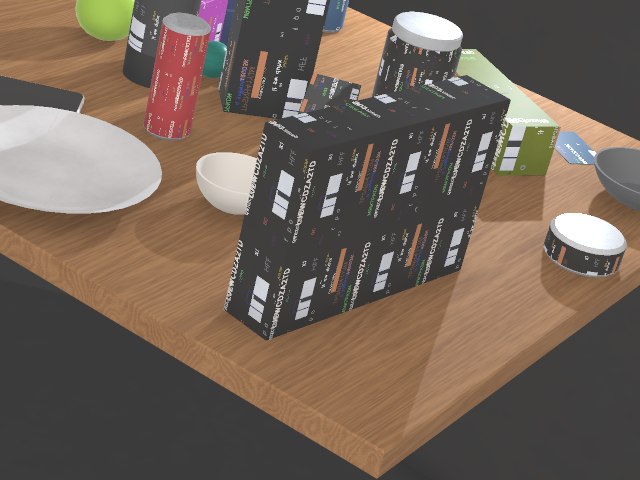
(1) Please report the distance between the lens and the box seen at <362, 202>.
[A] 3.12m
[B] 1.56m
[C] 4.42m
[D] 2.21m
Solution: [B] 1.56m
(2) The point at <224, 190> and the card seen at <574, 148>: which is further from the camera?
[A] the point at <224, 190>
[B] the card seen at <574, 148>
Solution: [B] the card seen at <574, 148>
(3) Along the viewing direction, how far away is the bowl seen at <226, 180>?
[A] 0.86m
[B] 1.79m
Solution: [B] 1.79m
